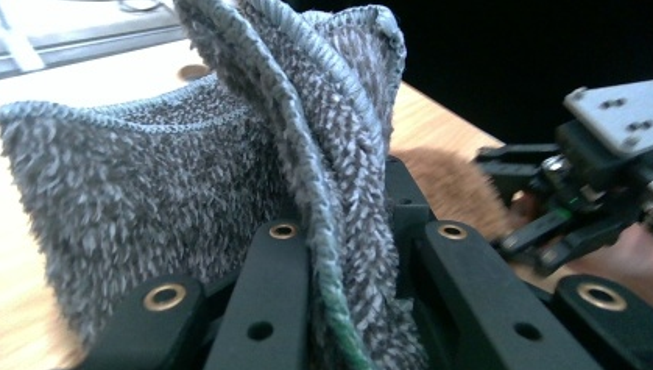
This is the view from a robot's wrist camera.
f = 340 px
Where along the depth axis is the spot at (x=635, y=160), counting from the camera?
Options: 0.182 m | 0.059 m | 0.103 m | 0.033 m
0.182 m

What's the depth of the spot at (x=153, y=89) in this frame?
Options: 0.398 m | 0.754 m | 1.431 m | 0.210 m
0.398 m

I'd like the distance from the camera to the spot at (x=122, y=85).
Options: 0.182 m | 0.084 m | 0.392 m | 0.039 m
0.392 m

